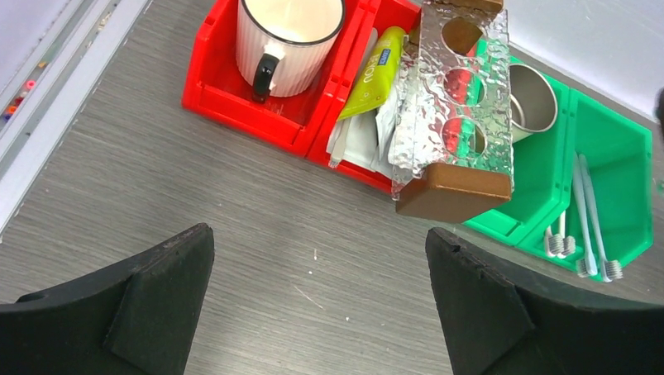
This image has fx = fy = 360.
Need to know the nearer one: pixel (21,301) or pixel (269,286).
pixel (21,301)
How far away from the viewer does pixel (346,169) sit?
34.1 cm
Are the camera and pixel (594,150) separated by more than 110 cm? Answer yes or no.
no
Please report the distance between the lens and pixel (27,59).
34.4 cm
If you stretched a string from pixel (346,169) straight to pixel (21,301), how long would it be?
28.3 cm
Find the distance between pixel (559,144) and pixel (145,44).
42.8 cm
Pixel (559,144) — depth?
36.8 cm
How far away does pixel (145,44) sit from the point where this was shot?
34.6 cm
